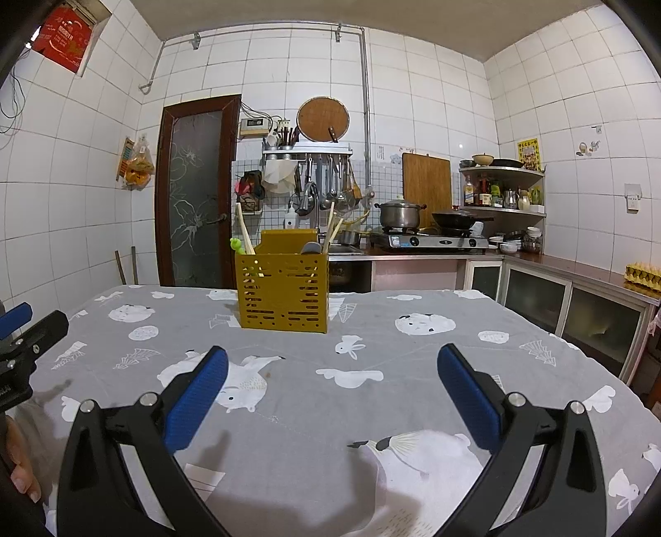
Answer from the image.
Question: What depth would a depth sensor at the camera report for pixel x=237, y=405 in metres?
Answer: 0.2 m

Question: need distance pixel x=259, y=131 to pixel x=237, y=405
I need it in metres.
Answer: 1.7 m

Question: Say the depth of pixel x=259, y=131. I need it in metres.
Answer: 1.5 m

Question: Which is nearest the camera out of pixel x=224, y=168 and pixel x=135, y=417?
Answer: pixel x=135, y=417

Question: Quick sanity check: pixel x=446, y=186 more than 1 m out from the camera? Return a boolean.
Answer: true

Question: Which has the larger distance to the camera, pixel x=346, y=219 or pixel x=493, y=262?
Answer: pixel x=346, y=219

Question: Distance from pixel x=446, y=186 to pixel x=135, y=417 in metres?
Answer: 2.1 m

